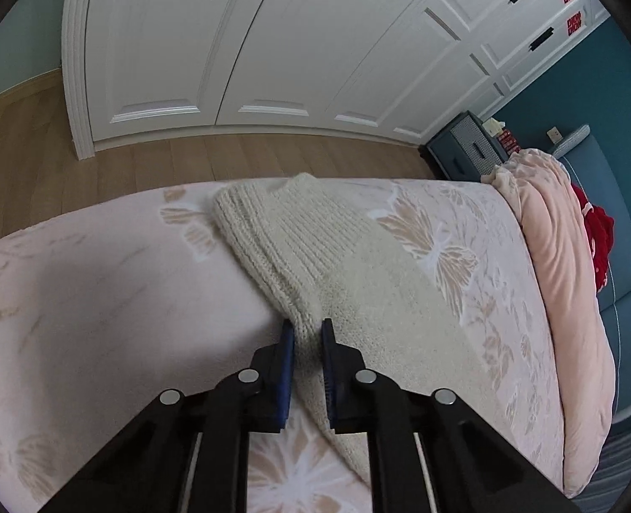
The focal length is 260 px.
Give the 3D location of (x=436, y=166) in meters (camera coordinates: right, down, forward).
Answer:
(0.727, -0.537, 1.376)

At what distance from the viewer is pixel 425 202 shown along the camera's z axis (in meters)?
0.261

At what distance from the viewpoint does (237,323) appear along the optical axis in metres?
0.118

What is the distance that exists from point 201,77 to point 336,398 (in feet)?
2.462

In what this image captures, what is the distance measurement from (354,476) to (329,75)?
0.927m

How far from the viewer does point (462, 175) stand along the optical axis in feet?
4.073

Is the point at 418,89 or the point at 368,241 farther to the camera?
the point at 418,89

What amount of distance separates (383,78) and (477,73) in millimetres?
560

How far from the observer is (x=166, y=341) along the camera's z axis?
0.321 feet

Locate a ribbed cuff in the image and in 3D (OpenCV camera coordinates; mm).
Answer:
(283,234), at (-18, -12, 144)

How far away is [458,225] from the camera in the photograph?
0.277 metres

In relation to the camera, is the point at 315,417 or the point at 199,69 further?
the point at 199,69

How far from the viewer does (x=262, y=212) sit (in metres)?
0.144

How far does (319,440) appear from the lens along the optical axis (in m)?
0.112

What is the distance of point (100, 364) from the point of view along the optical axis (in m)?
0.078

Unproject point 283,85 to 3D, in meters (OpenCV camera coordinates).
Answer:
(-0.095, -0.531, 0.680)

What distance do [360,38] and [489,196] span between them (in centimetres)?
58.6

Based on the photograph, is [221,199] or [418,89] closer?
[221,199]
